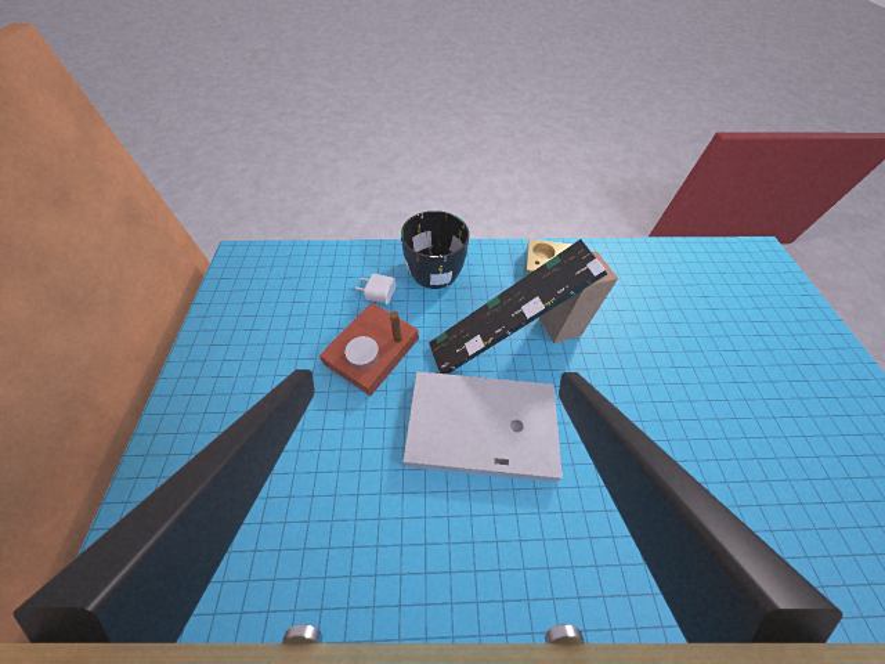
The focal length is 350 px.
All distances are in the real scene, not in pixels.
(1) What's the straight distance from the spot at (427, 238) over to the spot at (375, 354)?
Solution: 23 centimetres
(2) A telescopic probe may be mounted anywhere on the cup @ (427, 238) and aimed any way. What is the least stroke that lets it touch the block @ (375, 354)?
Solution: 7 centimetres
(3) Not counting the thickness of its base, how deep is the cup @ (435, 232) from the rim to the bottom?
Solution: 8 centimetres
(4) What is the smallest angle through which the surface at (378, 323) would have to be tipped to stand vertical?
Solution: 90°
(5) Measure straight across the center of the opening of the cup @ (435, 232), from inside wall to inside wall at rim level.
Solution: 9 centimetres
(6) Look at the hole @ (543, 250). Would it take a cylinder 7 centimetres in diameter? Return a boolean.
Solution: false
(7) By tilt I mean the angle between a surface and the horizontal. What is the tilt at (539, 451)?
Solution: 0°
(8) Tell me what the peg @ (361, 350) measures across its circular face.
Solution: 4 centimetres
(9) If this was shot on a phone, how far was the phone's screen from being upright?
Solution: 56°
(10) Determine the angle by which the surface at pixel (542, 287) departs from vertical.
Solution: 53°
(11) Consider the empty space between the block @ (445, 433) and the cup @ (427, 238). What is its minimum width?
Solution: 15 centimetres
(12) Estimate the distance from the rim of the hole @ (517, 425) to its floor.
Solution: 1 centimetre
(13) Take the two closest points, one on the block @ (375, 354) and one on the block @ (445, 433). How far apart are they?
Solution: 3 centimetres
